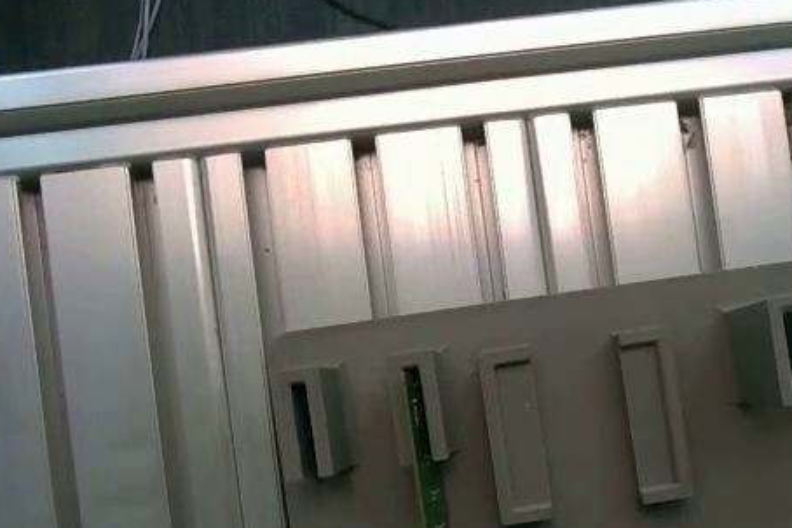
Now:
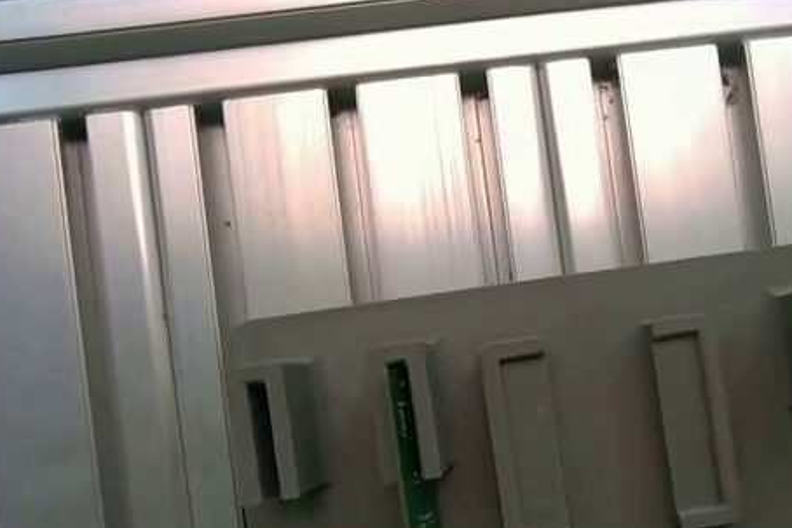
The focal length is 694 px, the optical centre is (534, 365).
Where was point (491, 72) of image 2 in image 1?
[487, 124]
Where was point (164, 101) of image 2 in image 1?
[217, 150]
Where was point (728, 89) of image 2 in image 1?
[687, 136]
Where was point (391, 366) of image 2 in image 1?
[406, 370]
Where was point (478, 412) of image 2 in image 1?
[477, 407]
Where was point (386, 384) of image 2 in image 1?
[402, 384]
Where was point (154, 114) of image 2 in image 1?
[208, 160]
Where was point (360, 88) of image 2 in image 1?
[378, 138]
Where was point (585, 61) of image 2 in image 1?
[566, 115]
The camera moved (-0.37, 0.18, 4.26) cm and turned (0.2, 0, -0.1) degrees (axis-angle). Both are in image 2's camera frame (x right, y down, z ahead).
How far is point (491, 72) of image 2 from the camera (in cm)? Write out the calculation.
In image 1: (487, 124)
Lens distortion: small
With the camera's turn undone = (487, 124) rotated by (-0.2, 0, 0.1) degrees = (487, 127)
Disparity in y = 127 − 72 = 55 px
Pixels from centre = 127 − 365 = -238 px
Depth = (focal length × move down − pixels from centre × move ahead) / disparity = (694 × 0.18 − (-238) × 4.26) / 55 = (124.92 − (-1013.88)) / 55 = 1138.8 / 55 = 20.7 cm
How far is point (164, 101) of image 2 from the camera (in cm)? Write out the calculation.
In image 1: (217, 150)
Lens distortion: small
With the camera's turn undone = (217, 150) rotated by (-0.2, 0, 0.1) degrees = (218, 152)
Disparity in x = 218 − 164 = 54 px
Pixels from centre = 218 − 534 = -316 px
Depth = (focal length × move right − pixels from centre × move ahead) / disparity = (694 × (-0.37) − (-316) × 4.26) / 54 = (-256.78 − (-1346.16)) / 54 = 1089.38 / 54 = 20.2 cm
